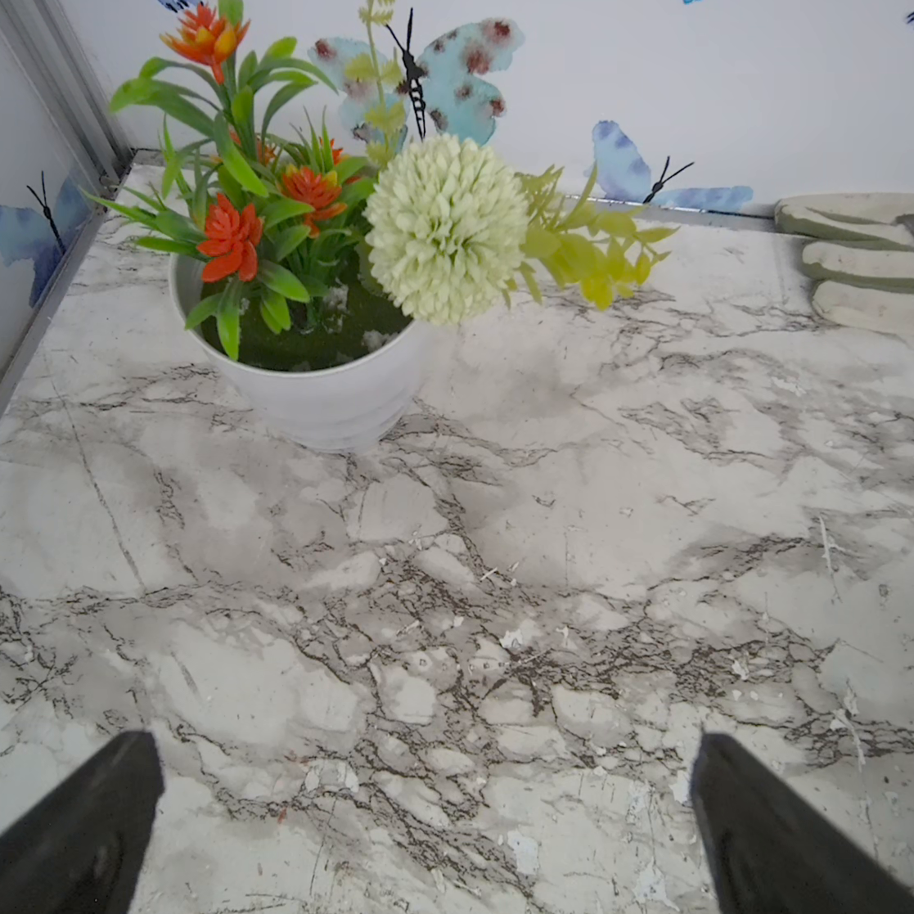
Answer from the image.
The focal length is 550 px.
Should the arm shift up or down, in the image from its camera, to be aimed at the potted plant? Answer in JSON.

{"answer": "up"}

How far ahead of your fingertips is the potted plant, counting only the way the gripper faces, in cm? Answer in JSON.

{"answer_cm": 17.6}

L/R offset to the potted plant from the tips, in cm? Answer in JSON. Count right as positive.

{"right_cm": -3.4}

